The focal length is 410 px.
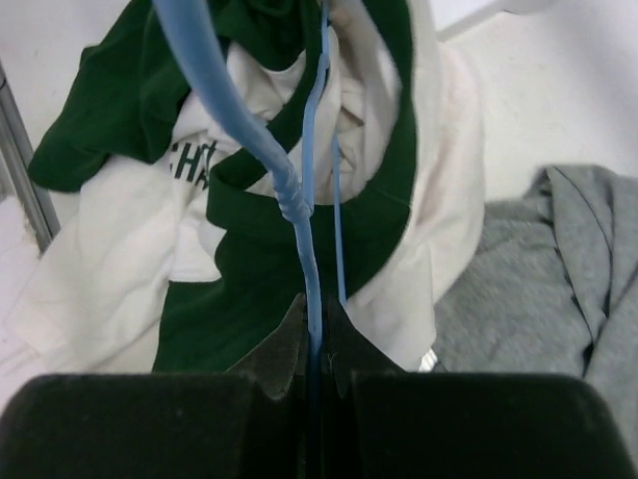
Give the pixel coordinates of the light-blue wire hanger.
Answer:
(302,200)

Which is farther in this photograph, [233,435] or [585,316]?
[585,316]

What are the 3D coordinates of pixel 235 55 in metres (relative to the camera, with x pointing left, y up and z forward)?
(0.046, 0.102, 0.226)

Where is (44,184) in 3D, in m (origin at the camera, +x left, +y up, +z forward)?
(0.214, 0.042, 0.316)

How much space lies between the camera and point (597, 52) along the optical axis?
0.280 meters

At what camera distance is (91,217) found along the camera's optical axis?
0.324 meters

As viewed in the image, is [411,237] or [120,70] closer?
[411,237]

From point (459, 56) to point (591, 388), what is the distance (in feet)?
0.914

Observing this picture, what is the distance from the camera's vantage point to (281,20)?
21.8 cm

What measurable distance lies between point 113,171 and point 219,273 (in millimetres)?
133

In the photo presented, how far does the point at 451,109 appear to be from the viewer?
26.2cm

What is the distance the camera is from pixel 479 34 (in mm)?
297

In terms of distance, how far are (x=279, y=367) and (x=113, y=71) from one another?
285 mm

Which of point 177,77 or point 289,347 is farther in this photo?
point 177,77

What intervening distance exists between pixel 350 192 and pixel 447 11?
0.151 meters

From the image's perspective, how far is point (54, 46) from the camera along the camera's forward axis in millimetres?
367

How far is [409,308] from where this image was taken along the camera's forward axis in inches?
9.59

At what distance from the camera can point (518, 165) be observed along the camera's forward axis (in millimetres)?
280
